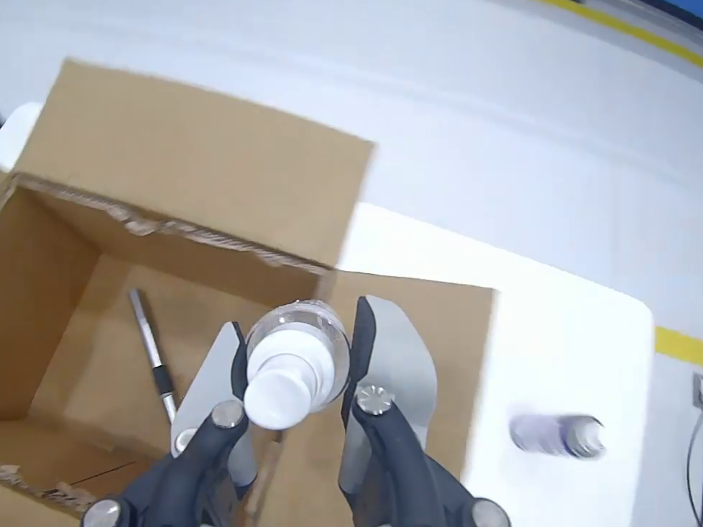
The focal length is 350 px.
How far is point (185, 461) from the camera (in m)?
0.076
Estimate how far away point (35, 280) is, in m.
0.361
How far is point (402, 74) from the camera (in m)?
1.419
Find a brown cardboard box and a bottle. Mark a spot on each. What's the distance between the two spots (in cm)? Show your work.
Brown cardboard box: at (7, 372), depth ≈ 36.3 cm
Bottle: at (553, 435), depth ≈ 34.8 cm
Difference in the image plane ≈ 58.0 cm
Depth difference = 36.3 − 34.8 = 1.5 cm
Straight-line distance = √(difference in the image plane² + depth difference²) = √(58.0² + 1.5²) = 58.0 cm
